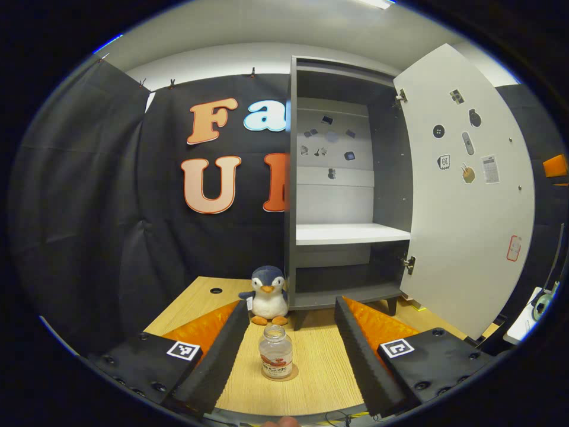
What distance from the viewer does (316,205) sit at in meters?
0.764

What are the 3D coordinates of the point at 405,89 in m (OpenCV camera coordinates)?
(0.396, -0.468, 0.396)

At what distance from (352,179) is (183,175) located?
2.873ft

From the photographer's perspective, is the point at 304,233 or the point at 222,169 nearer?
the point at 304,233

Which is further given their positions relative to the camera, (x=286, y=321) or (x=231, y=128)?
(x=231, y=128)

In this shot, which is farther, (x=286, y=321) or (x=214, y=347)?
(x=286, y=321)

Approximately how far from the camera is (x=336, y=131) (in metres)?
0.746

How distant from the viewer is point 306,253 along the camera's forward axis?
0.752m

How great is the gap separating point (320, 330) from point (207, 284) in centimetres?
61.5

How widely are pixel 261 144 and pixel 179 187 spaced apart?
1.725 ft

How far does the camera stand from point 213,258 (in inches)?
38.43

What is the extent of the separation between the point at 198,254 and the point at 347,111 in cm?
114.5

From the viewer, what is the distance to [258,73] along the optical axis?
92.2 cm

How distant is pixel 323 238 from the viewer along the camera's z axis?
0.465m

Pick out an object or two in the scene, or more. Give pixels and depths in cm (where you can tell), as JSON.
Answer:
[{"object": "bottle", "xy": [275, 352], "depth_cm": 25.5}, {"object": "wooden table", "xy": [319, 379]}, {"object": "coaster", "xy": [291, 376]}, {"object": "plush penguin", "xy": [268, 294], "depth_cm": 55.3}, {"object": "cabinet door", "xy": [464, 196]}]

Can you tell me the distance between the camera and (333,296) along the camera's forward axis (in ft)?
1.648

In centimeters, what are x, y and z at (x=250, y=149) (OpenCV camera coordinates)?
(-17.7, -37.6, 92.3)

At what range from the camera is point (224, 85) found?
911 mm
